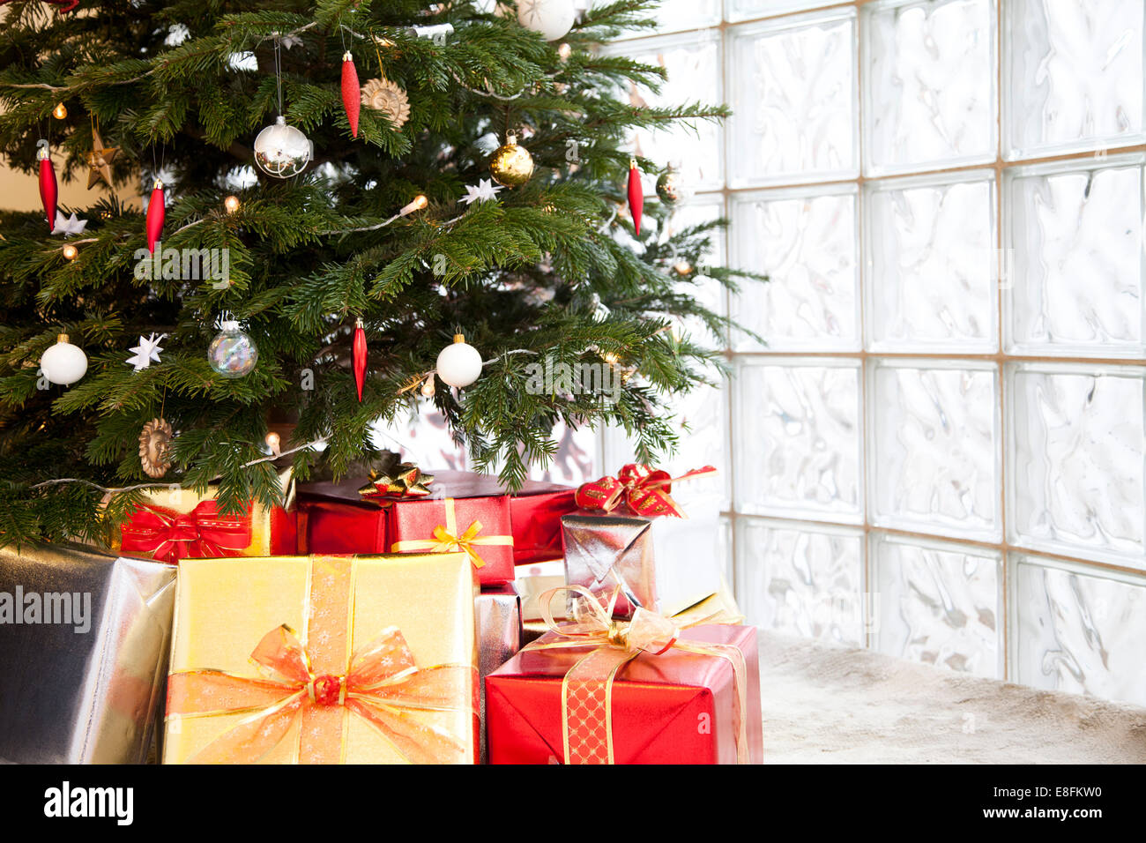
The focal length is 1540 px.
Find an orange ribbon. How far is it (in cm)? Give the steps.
Position in the image: (328, 690)
Endpoints: (167, 694), (474, 685)
Span in pixels = √((474 − 167)² + (694 − 685)²) = 307 px
Real span ≈ 25.6 cm
Distance = focal length × real span / span in pixels = 1540 × 25.6 / 307 = 128.4 cm
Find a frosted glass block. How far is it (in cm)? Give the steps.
Position in the image: (932, 264)
Endpoints: (932, 179), (932, 349)
Span in pixels = 349 − 179 = 170 px
Real span ≈ 20.2 cm
Distance = focal length × real span / span in pixels = 1540 × 20.2 / 170 = 183.0 cm
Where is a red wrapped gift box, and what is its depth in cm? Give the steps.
Position in the image: (640, 709)
Endpoints: (486, 712), (759, 697)
Span in pixels = √((759 − 486)² + (712 − 697)²) = 273 px
Real span ≈ 23.0 cm
Distance = focal length × real span / span in pixels = 1540 × 23.0 / 273 = 129.7 cm
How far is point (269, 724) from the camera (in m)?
1.28
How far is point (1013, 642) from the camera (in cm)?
179.4
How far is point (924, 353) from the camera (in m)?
1.84
